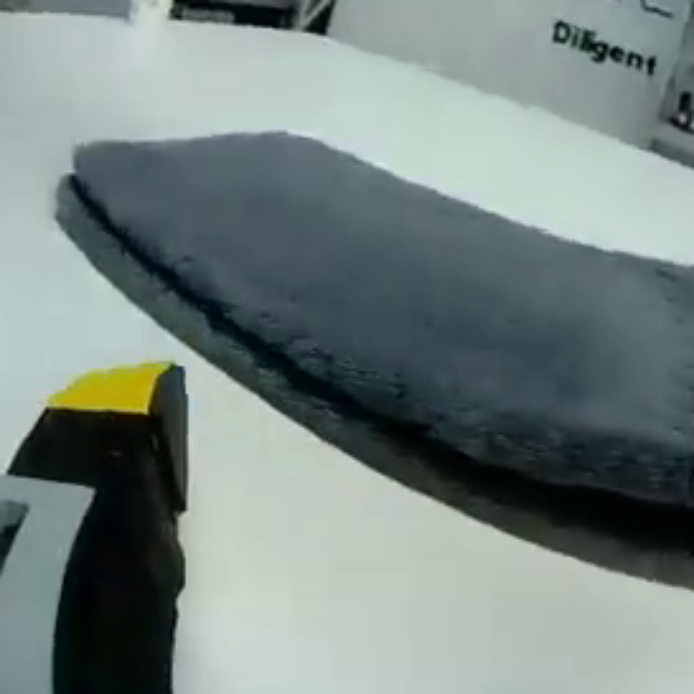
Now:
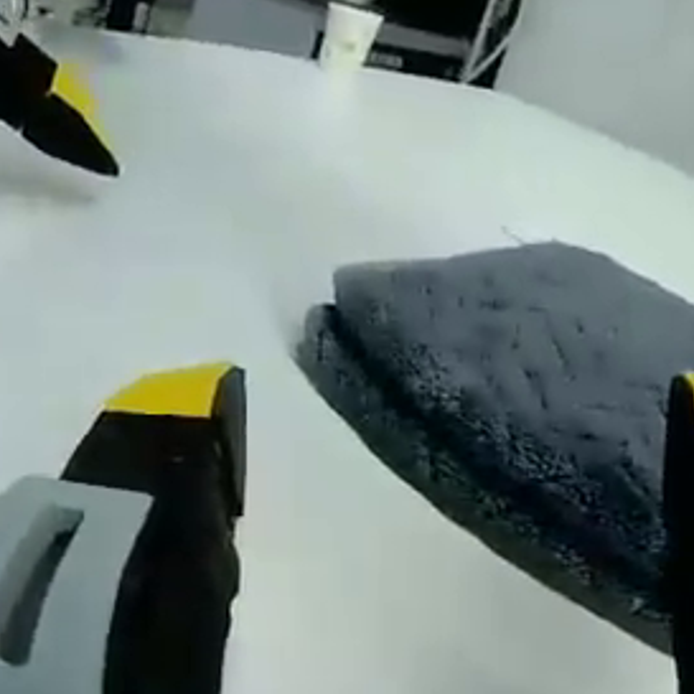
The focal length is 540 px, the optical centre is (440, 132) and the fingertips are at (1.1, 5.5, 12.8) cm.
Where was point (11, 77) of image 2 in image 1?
out of view
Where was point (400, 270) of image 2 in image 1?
[127, 149]
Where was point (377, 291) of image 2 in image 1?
[111, 165]
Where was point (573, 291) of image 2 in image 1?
[281, 169]
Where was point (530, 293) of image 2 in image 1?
[239, 171]
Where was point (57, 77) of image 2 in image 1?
out of view
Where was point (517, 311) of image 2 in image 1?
[228, 186]
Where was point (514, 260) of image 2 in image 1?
[225, 143]
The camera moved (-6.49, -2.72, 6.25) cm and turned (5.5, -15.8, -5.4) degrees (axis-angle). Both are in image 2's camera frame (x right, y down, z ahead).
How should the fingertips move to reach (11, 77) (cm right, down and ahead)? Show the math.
Same point in image 1: out of view, so can't triangulate
Depth ≈ 15.7 cm
Right of the camera ≈ -16.4 cm
Down from the camera ≈ -2.1 cm
From the fingertips = (right, down, depth) - fingertips = (-16.4, -2.1, 15.7) - (1.1, 5.5, 12.8) = (-17.5, -7.6, 2.9) cm
If I closed now, would that point be between the fingertips? no
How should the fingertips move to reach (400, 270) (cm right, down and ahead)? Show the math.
Same point in image 1: (127, 149)
Lens distortion: too large to triangulate
Depth ≈ 17.5 cm
Right of the camera = (x - centre x) * depth / focal length = (400 - 440) * 17.5 / 540 = -1.3 cm
Down from the camera = (y - centre y) * depth / focal length = (270 - 132) * 17.5 / 540 = 4.5 cm
From the fingertips = (right, down, depth) - fingertips = (-1.3, 4.5, 17.5) - (1.1, 5.5, 12.8) = (-2.4, -1.0, 4.7) cm
If I closed now, would that point be between the fingertips? no
